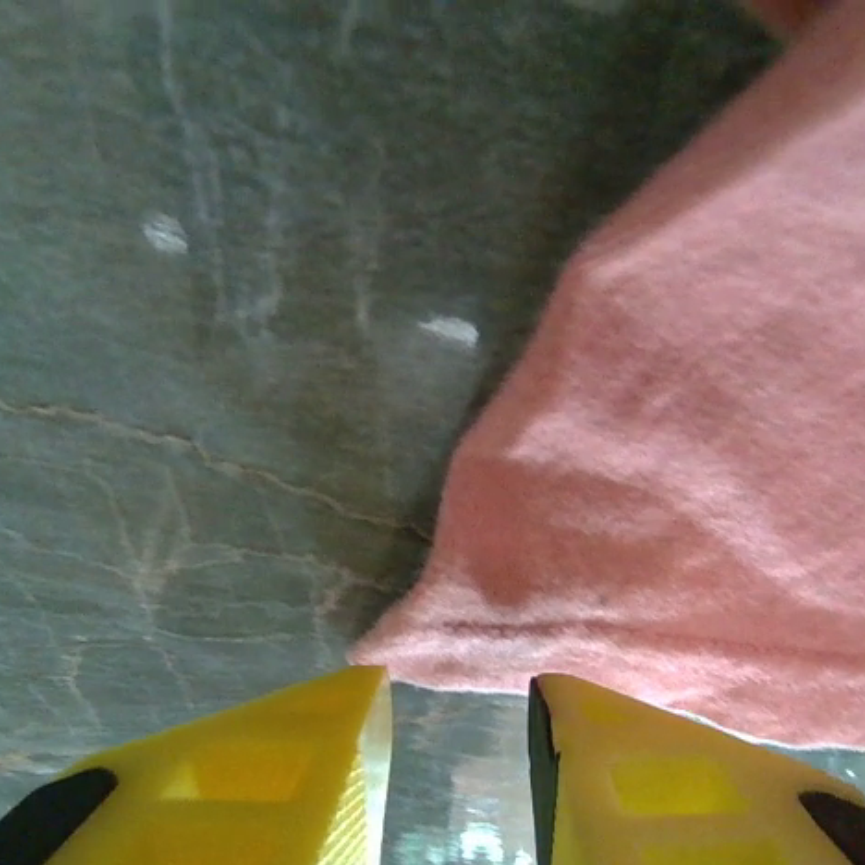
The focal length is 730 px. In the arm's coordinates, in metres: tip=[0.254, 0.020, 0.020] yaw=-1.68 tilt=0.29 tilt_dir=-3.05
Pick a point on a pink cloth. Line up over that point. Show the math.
Pink cloth: at (745, 499)
Spot straight below the gripper: (453, 658)
Offset right in the picture: about 0.034 m
Offset up in the picture: about 0.030 m
Picture right, in the arm's axes = (cos(yaw), sin(yaw)) = (cos(-1.68), sin(-1.68)) = (-0.109, -0.994)
Picture up, in the arm's axes = (-sin(yaw), cos(yaw)) = (0.994, -0.109)
Move = offset right * picture right + offset up * picture up = 0.034 * (-0.109, -0.994) + 0.030 * (0.994, -0.109) = (0.026, -0.037) m
New position = tip + move = (0.254, 0.020) + (0.026, -0.037) = (0.280, -0.017) m
Length of the move = sqrt(0.026^2 + (-0.037)^2) = 0.045 m
Already lined up (within 0.02 m)? 0.045 >= 0.02, so no
